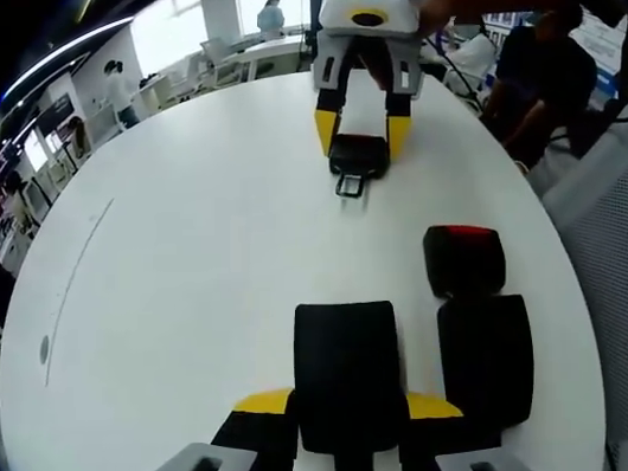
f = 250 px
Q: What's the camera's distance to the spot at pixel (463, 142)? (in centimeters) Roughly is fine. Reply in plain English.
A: From the viewpoint of this photo, the spot at pixel (463, 142) is 26 centimeters away.
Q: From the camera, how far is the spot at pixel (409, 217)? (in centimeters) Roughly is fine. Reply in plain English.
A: From the viewpoint of this photo, the spot at pixel (409, 217) is 19 centimeters away.
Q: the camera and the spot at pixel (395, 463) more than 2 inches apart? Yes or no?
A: yes
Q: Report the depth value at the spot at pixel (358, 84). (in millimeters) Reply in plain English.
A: The spot at pixel (358, 84) appears at a camera distance of 419 millimeters.
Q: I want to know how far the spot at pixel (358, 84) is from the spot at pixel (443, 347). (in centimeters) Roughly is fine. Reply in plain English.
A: The Euclidean distance from the spot at pixel (358, 84) to the spot at pixel (443, 347) measures 47 centimeters.
